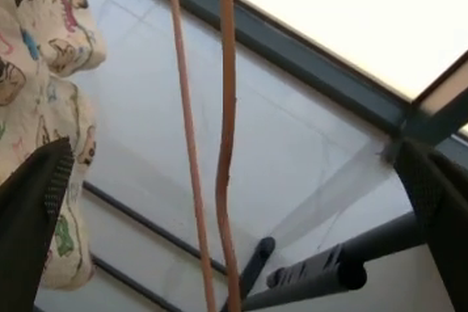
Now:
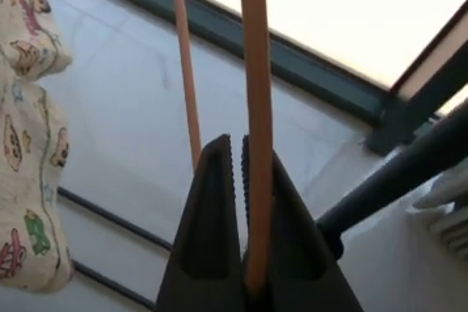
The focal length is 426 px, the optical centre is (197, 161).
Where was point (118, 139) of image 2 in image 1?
[135, 130]
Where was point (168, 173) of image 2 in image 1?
[182, 168]
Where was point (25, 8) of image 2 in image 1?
[64, 3]
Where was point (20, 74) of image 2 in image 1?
[55, 71]
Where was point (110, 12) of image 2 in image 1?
[136, 1]
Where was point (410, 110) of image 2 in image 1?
[433, 125]
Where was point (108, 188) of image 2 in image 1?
[121, 178]
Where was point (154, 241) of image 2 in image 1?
[162, 235]
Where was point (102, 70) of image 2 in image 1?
[124, 59]
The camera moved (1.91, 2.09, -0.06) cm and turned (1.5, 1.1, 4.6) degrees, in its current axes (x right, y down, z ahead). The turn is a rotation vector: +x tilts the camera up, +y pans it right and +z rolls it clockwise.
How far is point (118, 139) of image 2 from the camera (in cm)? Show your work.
Match in image 1: (135, 130)
Lens distortion: small
With the camera's turn undone = (135, 130) rotated by (-1.5, -1.1, -4.6) degrees = (125, 147)
Parallax in y = 147 - 139 = 8 px, too small to triangulate
Depth by eye ≈ 122.7 cm
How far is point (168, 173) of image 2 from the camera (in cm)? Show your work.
Match in image 1: (182, 168)
Lens distortion: small
With the camera's turn undone = (182, 168) rotated by (-1.5, -1.1, -4.6) degrees = (175, 181)
Parallax in y = 181 - 173 = 8 px, too small to triangulate
Depth by eye ≈ 119.0 cm
